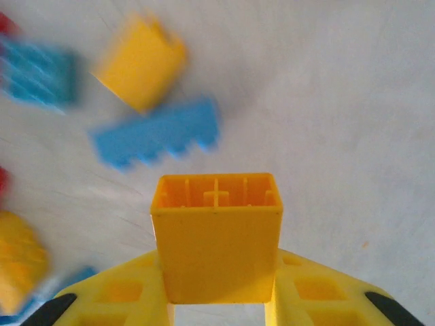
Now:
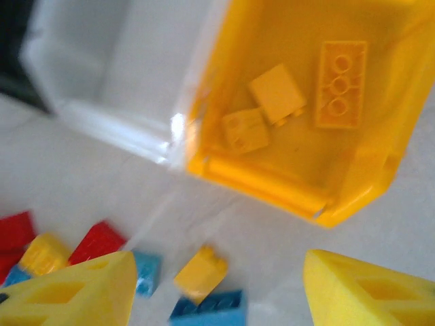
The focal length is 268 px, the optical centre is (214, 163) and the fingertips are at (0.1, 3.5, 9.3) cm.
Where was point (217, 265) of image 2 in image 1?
[172, 46]
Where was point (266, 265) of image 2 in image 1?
[254, 53]
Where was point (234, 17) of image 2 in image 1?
out of view
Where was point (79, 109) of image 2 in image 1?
out of view
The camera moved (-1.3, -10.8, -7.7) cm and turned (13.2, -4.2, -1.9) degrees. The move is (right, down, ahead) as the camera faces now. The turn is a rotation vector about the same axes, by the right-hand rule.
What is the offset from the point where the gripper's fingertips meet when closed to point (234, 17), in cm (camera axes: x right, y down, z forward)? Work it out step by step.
Match in image 1: out of view, so can't triangulate
Estimated depth ≈ 15.7 cm
Right of the camera = (x - centre x) × depth / focal length = (234 - 214) × 15.7 / 268 = 1.2 cm
Down from the camera = (y - centre y) × depth / focal length = (17 - 163) × 15.7 / 268 = -8.6 cm
Offset = (right, down, depth) - fingertips = (1.2, -8.6, 15.7) - (0.1, 3.5, 9.3) = (1.1, -12.1, 6.4) cm
Is that point where the fingertips would close? no
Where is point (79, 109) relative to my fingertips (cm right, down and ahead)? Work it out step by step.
Match in image 1: out of view, so can't triangulate
Estimated depth ≈ 21.0 cm
Right of the camera ≈ -10.6 cm
Down from the camera ≈ -4.4 cm
Offset = (right, down, depth) - fingertips = (-10.6, -4.4, 21.0) - (0.1, 3.5, 9.3) = (-10.7, -7.9, 11.7) cm
Is that point where the fingertips would close? no
